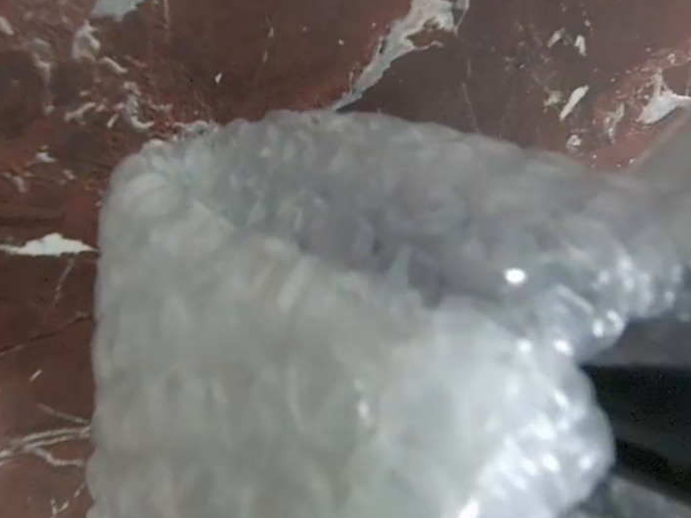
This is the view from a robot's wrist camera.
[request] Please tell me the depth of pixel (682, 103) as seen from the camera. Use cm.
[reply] Roughly 22 centimetres
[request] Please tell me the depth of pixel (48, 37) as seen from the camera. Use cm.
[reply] Roughly 12 centimetres
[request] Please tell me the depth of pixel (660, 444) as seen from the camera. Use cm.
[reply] Roughly 9 centimetres
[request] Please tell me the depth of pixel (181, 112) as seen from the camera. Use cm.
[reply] Roughly 13 centimetres
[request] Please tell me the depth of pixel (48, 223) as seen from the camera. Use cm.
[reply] Roughly 12 centimetres
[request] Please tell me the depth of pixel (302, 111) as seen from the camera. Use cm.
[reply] Roughly 15 centimetres
